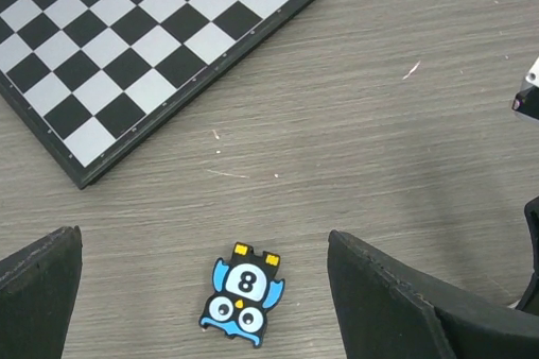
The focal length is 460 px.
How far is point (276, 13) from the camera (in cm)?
42.9
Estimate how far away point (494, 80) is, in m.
0.397
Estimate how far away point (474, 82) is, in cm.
39.8
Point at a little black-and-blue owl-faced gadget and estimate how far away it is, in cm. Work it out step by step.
Position in the image: (246, 294)
Opposite edges: (227, 336), (258, 254)
Size in pixels = √((258 - 227)² + (336 - 254)²) = 88 px
Actual size ≈ 6.3 cm
Depth = focal length · actual size / size in pixels = 460 · 6.3 / 88 = 32.9 cm
